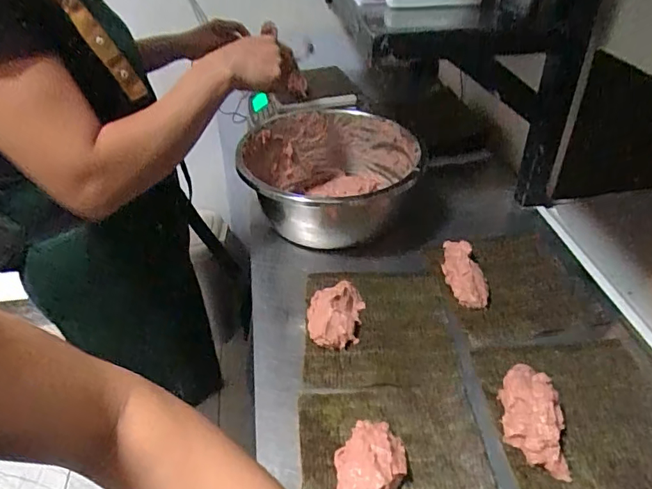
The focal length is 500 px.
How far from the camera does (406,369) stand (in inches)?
24.12

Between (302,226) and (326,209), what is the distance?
0.056 metres

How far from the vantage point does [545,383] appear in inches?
21.21

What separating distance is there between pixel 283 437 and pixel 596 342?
407 millimetres

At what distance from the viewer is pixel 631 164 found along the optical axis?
0.841 meters

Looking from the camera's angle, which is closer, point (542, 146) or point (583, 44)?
point (583, 44)

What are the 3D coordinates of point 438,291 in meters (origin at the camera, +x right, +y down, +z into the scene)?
(0.160, 0.067, 0.709)

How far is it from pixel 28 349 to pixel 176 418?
0.105 meters

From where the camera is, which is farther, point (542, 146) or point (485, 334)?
point (542, 146)

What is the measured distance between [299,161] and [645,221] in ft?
2.034

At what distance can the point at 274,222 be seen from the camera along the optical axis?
800 mm

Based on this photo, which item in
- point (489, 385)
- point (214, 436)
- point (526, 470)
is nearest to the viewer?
point (214, 436)

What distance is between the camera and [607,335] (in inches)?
25.21

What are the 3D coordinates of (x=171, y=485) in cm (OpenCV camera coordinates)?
(-10.0, 15.5, 32.1)

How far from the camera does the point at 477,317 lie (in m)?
0.672

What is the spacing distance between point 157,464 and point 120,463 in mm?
23

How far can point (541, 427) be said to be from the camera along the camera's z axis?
51.0cm

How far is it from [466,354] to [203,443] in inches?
15.36

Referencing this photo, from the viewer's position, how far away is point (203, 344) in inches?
38.36

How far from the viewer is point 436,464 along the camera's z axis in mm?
513

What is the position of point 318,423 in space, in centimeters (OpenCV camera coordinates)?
(-0.8, 19.6, 54.8)

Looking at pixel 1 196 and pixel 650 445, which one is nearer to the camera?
pixel 650 445

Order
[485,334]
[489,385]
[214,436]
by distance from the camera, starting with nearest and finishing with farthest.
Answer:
[214,436] → [489,385] → [485,334]
